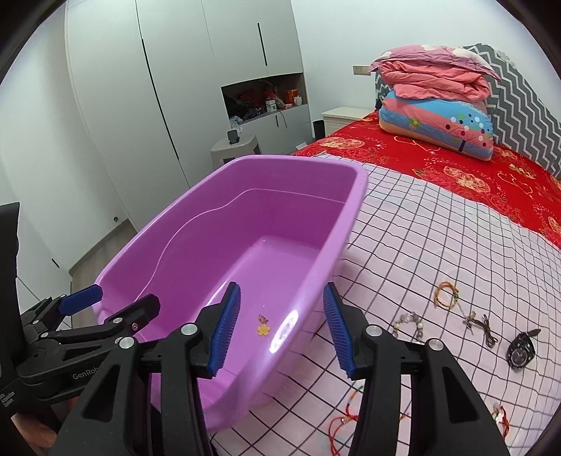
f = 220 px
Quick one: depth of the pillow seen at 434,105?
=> Its depth is about 66 centimetres.
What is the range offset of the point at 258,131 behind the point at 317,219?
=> The point at 258,131 is 139 centimetres farther back.
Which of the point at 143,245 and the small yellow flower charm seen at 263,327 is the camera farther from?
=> The small yellow flower charm seen at 263,327 is the more distant one.
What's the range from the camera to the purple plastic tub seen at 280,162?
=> The camera is 35 centimetres from the purple plastic tub seen at 280,162.
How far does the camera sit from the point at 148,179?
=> Its depth is about 125 centimetres.
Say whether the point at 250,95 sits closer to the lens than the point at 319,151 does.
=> no
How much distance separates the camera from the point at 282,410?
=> Roughly 23 centimetres from the viewpoint.
